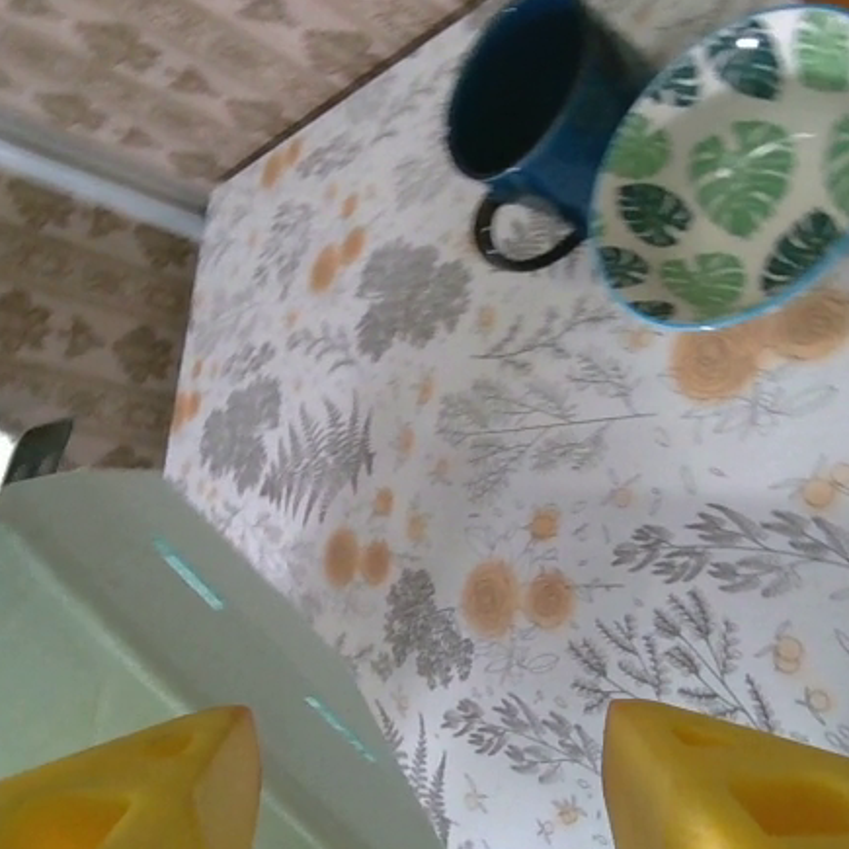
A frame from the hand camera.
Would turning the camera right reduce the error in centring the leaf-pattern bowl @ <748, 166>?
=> Yes
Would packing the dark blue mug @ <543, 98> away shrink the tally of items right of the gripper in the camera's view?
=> Yes
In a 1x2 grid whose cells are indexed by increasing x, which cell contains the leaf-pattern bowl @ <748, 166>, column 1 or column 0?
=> Column 1
